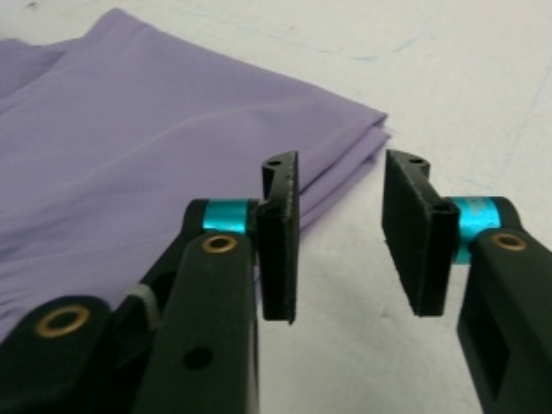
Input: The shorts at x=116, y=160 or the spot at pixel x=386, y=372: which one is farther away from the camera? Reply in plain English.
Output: The shorts at x=116, y=160 is more distant.
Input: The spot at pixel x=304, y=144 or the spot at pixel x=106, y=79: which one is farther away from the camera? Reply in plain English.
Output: The spot at pixel x=106, y=79 is more distant.
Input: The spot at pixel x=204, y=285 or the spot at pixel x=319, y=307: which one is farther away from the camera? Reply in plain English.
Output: The spot at pixel x=319, y=307 is more distant.
